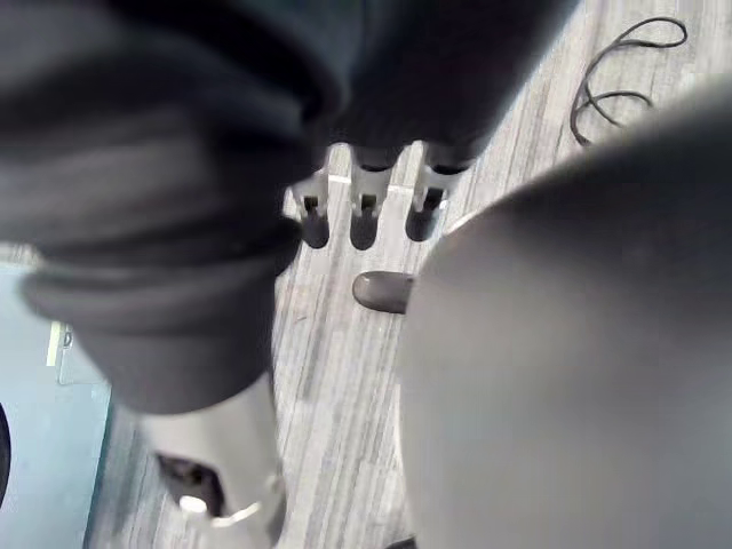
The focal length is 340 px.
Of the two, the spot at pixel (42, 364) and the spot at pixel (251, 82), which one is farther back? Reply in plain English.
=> The spot at pixel (42, 364) sits farther back.
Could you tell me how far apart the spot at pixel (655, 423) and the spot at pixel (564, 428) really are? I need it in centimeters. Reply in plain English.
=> I'd say 1.3 centimetres.
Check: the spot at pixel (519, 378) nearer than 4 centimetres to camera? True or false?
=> false
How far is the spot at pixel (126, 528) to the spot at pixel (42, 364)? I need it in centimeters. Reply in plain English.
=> 38.2 centimetres
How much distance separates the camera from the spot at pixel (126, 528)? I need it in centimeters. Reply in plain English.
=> Maybe 63.3 centimetres.
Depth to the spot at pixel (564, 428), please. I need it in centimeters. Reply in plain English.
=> I'd estimate 6.1 centimetres.
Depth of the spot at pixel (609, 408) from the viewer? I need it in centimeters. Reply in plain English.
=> 5.8 centimetres from the camera.
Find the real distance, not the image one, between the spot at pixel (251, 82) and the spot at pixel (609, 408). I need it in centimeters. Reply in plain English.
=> approx 7.3 centimetres
